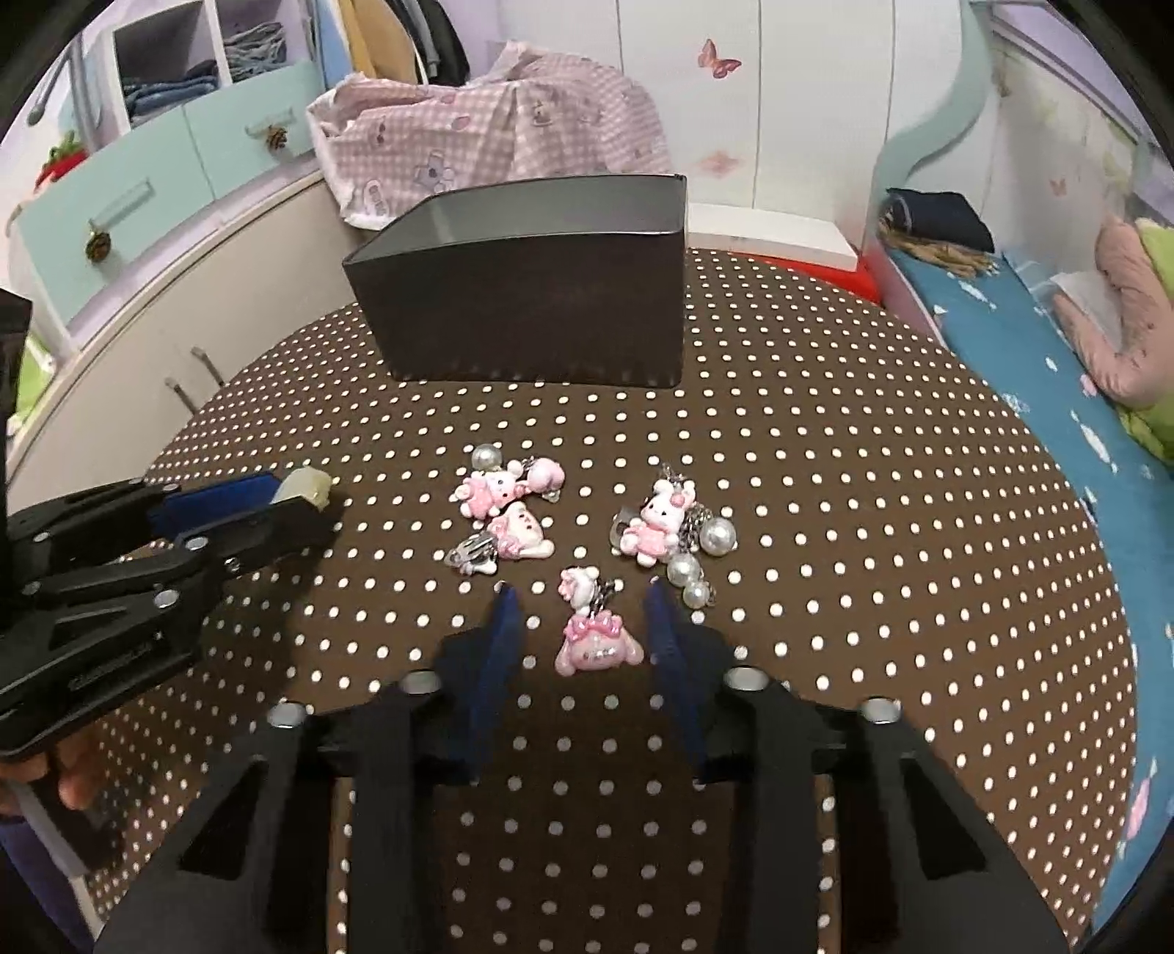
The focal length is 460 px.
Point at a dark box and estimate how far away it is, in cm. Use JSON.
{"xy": [536, 279], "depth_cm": 15.4}
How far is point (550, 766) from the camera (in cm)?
10.3
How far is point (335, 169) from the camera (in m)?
0.64
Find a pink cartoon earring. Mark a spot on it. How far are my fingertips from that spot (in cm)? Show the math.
Where the fingertips would meet: pixel (582, 614), depth ≈ 12.9 cm
Pink cartoon earring: pixel (596, 641), depth ≈ 11.8 cm
Ahead = object depth − fingertip depth = 11.8 − 12.9 = -1.1 cm
Right of the fingertips ≈ 0.4 cm
Down from the fingertips ≈ 0.5 cm
Straight-line distance = √(ahead² + right² + down²) = √((-1.1)² + 0.4² + 0.5²) = 1.3 cm
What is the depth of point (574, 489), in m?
0.16
